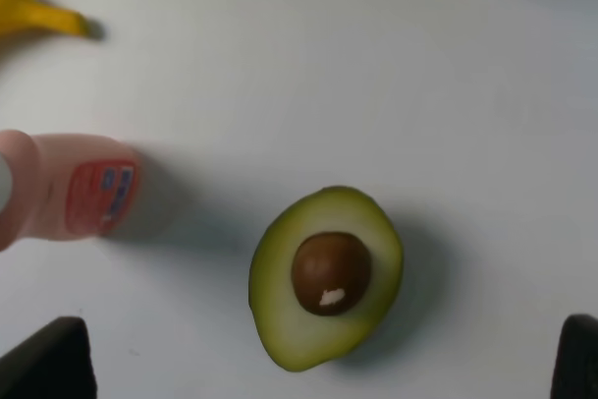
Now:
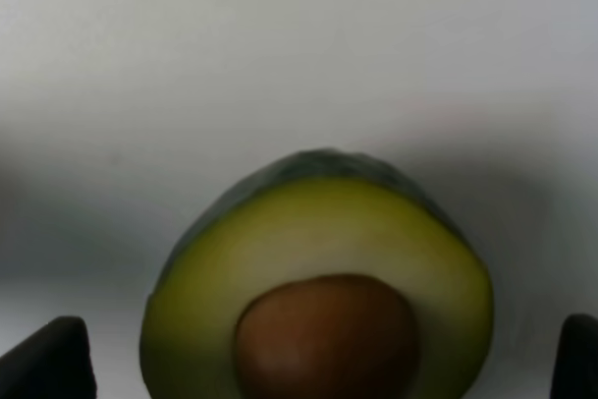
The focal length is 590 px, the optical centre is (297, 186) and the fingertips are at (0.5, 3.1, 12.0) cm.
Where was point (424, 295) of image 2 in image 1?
[375, 250]
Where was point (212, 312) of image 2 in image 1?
[286, 248]
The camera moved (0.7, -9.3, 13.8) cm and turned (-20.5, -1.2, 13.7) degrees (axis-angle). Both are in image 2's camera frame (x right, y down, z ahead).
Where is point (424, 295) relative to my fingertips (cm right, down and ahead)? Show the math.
In image 1: (375, 250)
Lens distortion: small
Corrected for the turn = (375, 250) rotated by (20.5, 1.2, -13.7) degrees = (378, 14)
Disparity in y = 14 − 295 = -281 px
Pixels from centre = 14 − 186 = -172 px
Depth = (focal length × move down − pixels from centre × move ahead) / disparity = (590 × (-9.3) − (-172) × 13.8) / (-281) = (-5487 − (-2373.6)) / (-281) = -3113.4 / (-281) = 11.1 cm
Right of the camera = (x − centre x) × depth / focal length = (424 − 297) × 11.1 / 590 = 2.4 cm
Down from the camera = (y − centre y) × depth / focal length = (295 − 186) × 11.1 / 590 = 2.1 cm
Offset = (right, down, depth) − fingertips = (2.4, 2.1, 11.1) − (0.5, 3.1, 12.0) = (1.9, -1.0, -0.9) cm
If I closed now, would that point be between the fingertips? maybe
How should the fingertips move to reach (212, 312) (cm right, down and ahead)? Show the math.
In image 1: (286, 248)
Lens distortion: small
Corrected for the turn = (286, 248) rotated by (20.5, 1.2, -13.7) degrees = (288, 35)
Disparity in y = 35 − 312 = -277 px
Pixels from centre = 35 − 186 = -151 px
Depth = (focal length × move down − pixels from centre × move ahead) / disparity = (590 × (-9.3) − (-151) × 13.8) / (-277) = (-5487 − (-2083.8)) / (-277) = -3403.2 / (-277) = 12.3 cm
Right of the camera = (x − centre x) × depth / focal length = (212 − 297) × 12.3 / 590 = -1.8 cm
Down from the camera = (y − centre y) × depth / focal length = (312 − 186) × 12.3 / 590 = 2.6 cm
Offset = (right, down, depth) − fingertips = (-1.8, 2.6, 12.3) − (0.5, 3.1, 12.0) = (-2.3, -0.5, 0.3) cm
If I closed now, would that point be between the fingertips? maybe
